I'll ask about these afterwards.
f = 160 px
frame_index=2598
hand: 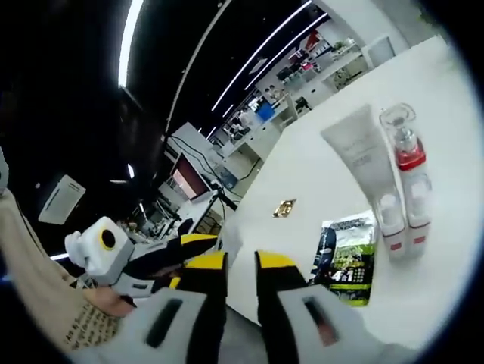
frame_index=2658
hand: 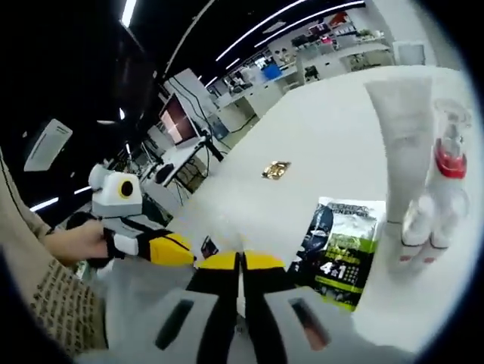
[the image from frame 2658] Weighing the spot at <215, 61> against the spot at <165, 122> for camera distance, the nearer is the spot at <165, 122>.
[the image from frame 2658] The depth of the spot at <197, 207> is 520 millimetres.
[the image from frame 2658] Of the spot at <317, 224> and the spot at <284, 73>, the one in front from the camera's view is the spot at <317, 224>.
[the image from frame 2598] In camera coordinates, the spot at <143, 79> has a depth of 2008 millimetres.
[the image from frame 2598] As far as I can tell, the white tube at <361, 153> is 119 millimetres from the camera.
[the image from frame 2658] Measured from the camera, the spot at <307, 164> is 343 millimetres away.
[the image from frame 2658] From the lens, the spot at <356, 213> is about 186 millimetres away.
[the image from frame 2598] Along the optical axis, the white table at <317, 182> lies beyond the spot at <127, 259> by 250 millimetres.
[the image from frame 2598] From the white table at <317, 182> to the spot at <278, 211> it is 145 millimetres.
